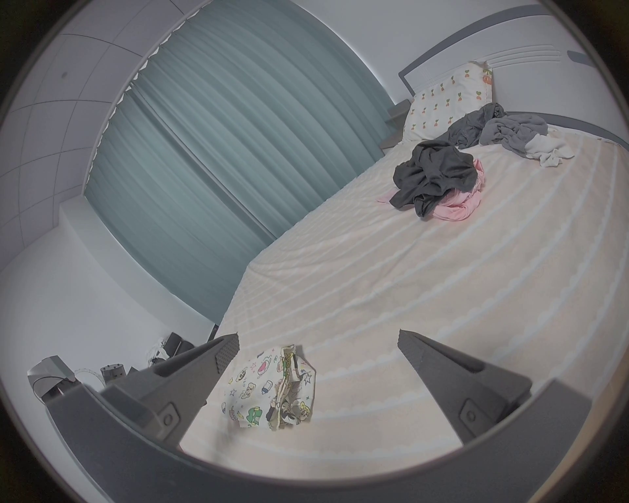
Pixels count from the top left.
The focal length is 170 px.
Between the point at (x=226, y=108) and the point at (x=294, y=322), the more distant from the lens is the point at (x=226, y=108).
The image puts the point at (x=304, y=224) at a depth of 1203 millimetres.
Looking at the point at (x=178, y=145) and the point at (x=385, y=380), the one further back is the point at (x=178, y=145).
